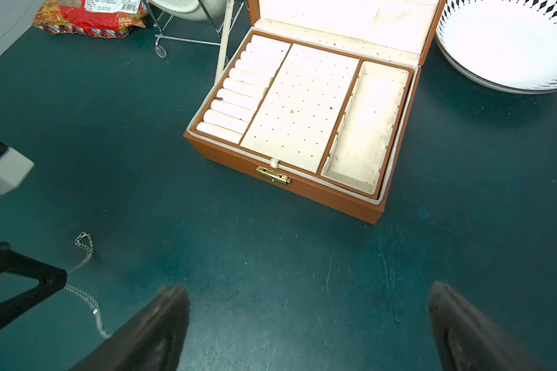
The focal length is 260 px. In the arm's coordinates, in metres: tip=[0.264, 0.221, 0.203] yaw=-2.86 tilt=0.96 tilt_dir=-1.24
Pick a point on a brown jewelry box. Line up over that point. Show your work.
Brown jewelry box: at (306, 188)
Going straight down, the gripper lands at: (319, 304)
Gap right in the picture: about -0.010 m
Gap up in the picture: about 0.106 m
Picture right, in the arm's axes = (cos(yaw), sin(yaw)) = (cos(-2.86), sin(-2.86)) = (-0.961, -0.278)
Picture up, in the arm's axes = (-sin(yaw), cos(yaw)) = (0.278, -0.961)
Move = gap right * picture right + gap up * picture up = -0.010 * (-0.961, -0.278) + 0.106 * (0.278, -0.961) = (0.039, -0.099) m
Target = tip + move = (0.264, 0.221) + (0.039, -0.099) = (0.303, 0.122) m
Distance to move = sqrt(0.039^2 + (-0.099)^2) = 0.106 m
Lined up before the move (within 0.02 m)? 0.106 >= 0.02, so no
